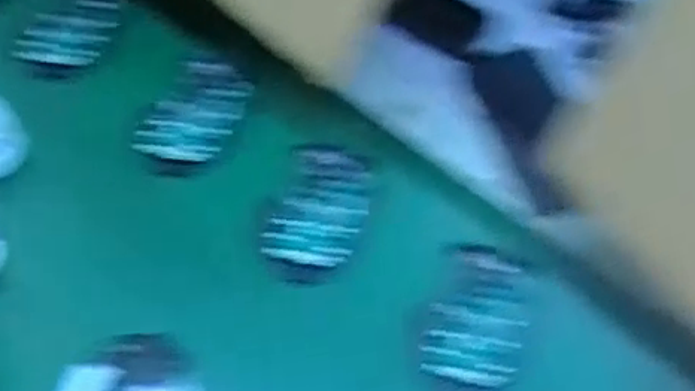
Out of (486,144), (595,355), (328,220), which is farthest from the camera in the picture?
(486,144)

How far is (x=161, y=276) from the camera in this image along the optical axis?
2.145 ft

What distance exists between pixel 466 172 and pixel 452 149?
0.026 m

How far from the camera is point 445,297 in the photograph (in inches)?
25.22

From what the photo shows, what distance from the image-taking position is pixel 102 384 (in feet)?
1.855

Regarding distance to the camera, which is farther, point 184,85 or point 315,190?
point 184,85

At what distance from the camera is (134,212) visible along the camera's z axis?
67.7 centimetres

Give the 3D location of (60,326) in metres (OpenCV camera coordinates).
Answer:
(-0.194, 0.088, 0.624)

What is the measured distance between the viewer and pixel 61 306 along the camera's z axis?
0.631m

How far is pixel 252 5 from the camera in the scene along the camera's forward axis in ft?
2.235

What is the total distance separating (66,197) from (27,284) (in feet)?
0.241

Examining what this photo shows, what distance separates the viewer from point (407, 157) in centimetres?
73.7

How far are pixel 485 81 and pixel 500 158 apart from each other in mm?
125

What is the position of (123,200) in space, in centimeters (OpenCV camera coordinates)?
(-16.4, 0.4, 68.1)

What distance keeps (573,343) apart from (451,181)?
0.170 metres

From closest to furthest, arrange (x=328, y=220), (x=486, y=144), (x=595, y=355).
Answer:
(x=595, y=355), (x=328, y=220), (x=486, y=144)

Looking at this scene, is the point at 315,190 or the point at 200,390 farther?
the point at 315,190

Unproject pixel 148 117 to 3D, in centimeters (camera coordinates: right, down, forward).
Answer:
(-15.6, -6.1, 73.1)

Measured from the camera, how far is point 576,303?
0.622 metres

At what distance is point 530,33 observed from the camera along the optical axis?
82.6 centimetres

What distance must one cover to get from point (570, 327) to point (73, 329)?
0.330 meters

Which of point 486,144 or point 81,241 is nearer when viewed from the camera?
point 81,241

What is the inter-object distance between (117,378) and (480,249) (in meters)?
0.265
